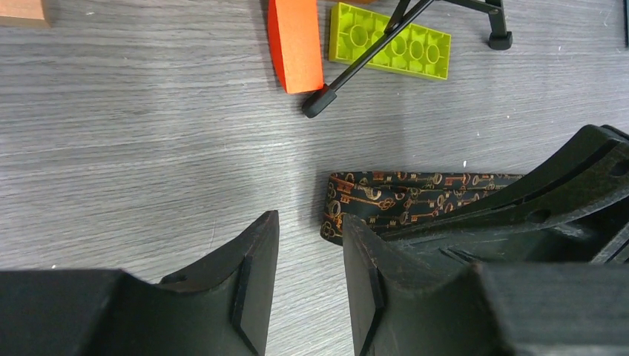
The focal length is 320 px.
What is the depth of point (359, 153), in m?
0.223
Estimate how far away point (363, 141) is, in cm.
22.3
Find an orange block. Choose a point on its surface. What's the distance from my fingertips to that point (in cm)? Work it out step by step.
Where the fingertips would meet: pixel (307, 218), depth ≈ 14.9 cm
Orange block: pixel (294, 16), depth ≈ 16.8 cm
Forward = object depth - fingertip depth = 16.8 - 14.9 = 1.9 cm
Right of the fingertips ≈ -0.8 cm
Down from the fingertips ≈ -10.4 cm
Distance = sqrt(forward^2 + right^2 + down^2) = sqrt(1.9^2 + (-0.8)^2 + (-10.4)^2) = 10.6 cm
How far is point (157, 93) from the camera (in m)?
0.159
